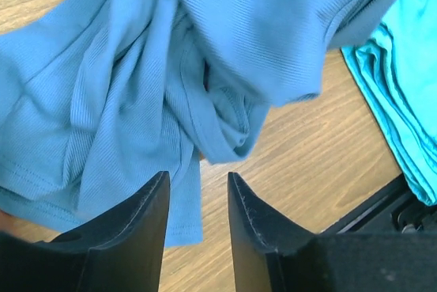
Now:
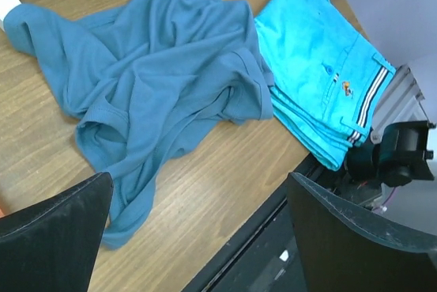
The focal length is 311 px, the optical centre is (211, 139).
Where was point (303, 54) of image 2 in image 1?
out of view
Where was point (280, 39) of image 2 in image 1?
[420, 11]
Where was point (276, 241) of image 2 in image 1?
hidden
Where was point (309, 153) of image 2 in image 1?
[400, 174]
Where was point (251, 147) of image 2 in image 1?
[334, 154]
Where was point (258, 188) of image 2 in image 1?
[326, 208]
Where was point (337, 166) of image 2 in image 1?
[433, 200]
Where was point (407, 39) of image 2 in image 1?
out of view
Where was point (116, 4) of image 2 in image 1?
out of view
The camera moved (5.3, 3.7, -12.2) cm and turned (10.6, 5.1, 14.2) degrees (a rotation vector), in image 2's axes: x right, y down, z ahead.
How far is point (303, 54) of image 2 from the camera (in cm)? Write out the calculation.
Same point in image 1: out of view, so can't triangulate
Depth by eye ≈ 52.6 cm
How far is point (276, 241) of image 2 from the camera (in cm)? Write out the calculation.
Same point in image 1: hidden, so can't triangulate
Depth by eye ≈ 46.1 cm
